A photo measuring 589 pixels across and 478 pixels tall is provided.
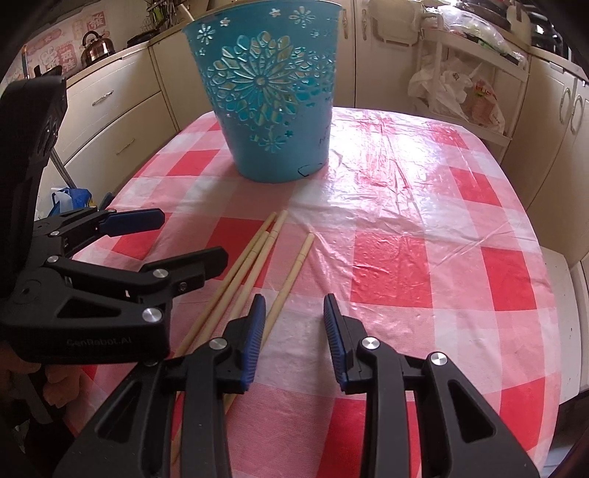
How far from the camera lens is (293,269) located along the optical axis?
0.149 m

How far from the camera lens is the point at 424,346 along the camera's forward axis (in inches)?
4.22

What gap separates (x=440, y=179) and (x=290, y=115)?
0.529 feet

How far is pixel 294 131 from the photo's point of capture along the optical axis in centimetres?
16.3

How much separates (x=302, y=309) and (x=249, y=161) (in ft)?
0.450

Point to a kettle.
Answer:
(97,46)

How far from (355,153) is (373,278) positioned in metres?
0.151

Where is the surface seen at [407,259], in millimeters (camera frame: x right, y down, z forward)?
(77, 10, 145)

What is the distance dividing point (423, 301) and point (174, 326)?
0.535 ft

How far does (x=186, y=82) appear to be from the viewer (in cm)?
92.4

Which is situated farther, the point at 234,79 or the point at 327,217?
the point at 327,217

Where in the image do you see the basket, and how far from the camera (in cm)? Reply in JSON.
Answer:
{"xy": [272, 110], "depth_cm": 14.4}

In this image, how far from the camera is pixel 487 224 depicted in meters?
0.153

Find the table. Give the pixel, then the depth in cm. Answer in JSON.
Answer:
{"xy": [405, 257], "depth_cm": 14.6}

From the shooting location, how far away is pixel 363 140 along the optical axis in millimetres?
243

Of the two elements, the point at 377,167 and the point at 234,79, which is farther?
the point at 377,167

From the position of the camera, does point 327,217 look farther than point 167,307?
Yes

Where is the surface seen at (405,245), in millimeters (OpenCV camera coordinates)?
(79, 0, 152)

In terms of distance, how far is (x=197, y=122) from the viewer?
0.330 m

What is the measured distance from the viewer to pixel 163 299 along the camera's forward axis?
7.6cm
